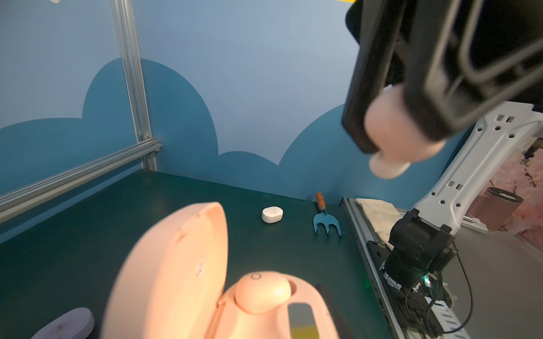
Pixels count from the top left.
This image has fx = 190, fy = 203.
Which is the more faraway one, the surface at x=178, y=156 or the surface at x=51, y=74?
surface at x=178, y=156
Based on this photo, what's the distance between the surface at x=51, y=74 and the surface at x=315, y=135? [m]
0.634
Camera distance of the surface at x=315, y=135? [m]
0.596
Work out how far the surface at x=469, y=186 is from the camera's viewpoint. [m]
0.295
